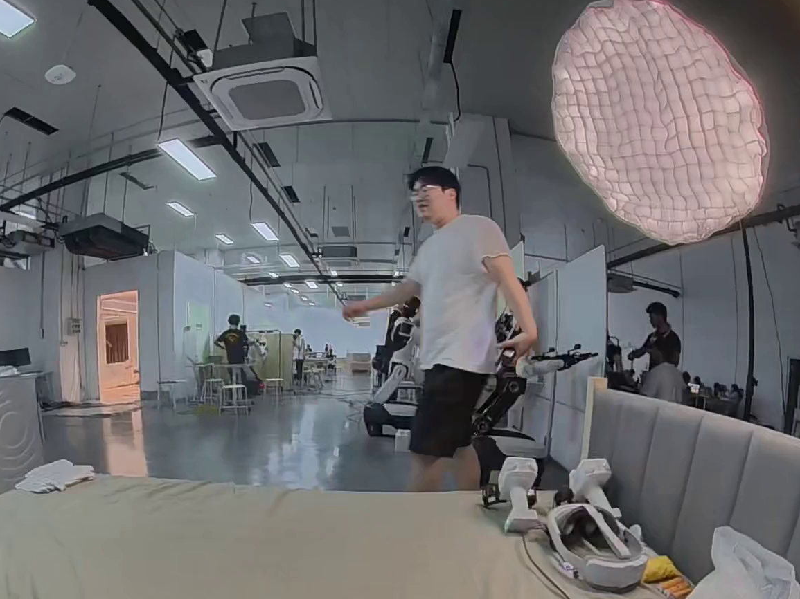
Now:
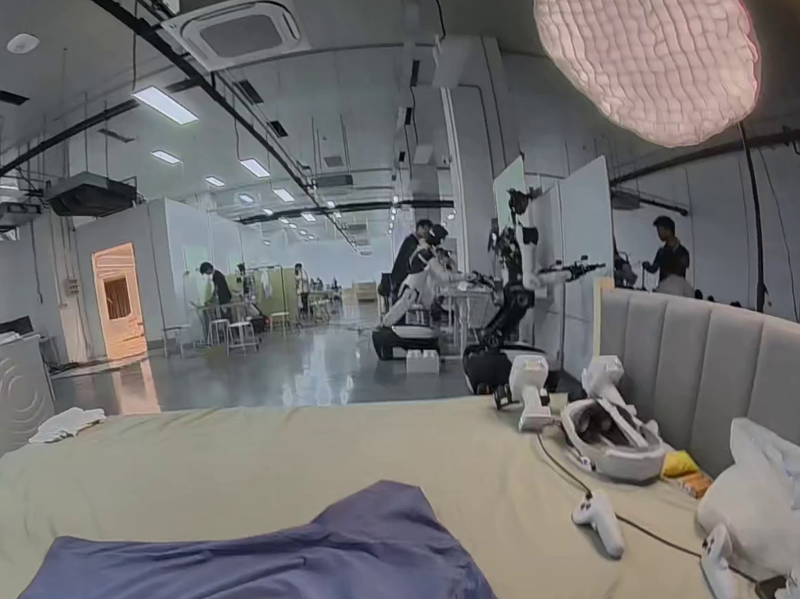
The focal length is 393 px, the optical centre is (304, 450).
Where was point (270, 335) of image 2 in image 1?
[263, 399]
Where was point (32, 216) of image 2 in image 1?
[45, 248]
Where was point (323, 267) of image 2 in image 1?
[320, 334]
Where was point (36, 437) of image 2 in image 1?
[23, 484]
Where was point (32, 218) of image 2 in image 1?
[45, 251]
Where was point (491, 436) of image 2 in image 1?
[476, 537]
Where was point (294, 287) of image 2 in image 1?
[290, 353]
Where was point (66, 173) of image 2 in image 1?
[84, 211]
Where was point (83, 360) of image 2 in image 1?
[76, 401]
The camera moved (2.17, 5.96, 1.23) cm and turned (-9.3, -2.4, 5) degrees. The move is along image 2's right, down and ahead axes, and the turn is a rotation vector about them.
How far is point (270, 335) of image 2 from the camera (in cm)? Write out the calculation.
In image 1: (263, 399)
Lens distortion: small
With the camera's turn undone = (263, 399) rotated by (9.3, 2.4, -5) degrees = (271, 336)
Parallax in x = 271 - 270 = 1 px, too small to triangulate
Depth: about 665.0 cm
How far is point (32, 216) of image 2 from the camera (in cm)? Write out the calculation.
In image 1: (45, 248)
Lens distortion: too large to triangulate
Depth: about 537.9 cm
